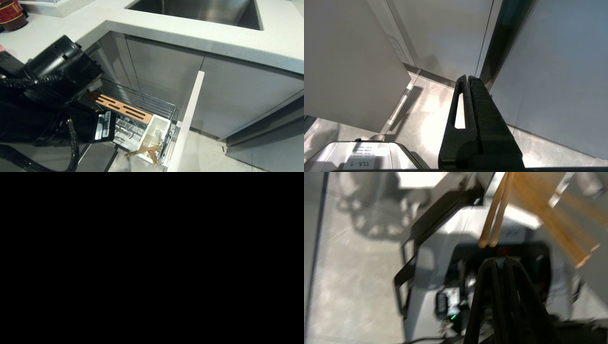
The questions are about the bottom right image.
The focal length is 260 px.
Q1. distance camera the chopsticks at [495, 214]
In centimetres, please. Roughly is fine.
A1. 27 centimetres

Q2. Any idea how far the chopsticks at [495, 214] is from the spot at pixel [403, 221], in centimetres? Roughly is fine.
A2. 67 centimetres

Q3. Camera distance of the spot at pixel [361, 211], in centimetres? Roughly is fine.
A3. 88 centimetres

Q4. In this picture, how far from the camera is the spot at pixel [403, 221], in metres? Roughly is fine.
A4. 0.90 metres

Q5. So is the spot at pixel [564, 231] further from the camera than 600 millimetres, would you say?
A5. no

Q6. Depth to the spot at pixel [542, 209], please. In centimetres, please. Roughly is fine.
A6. 28 centimetres

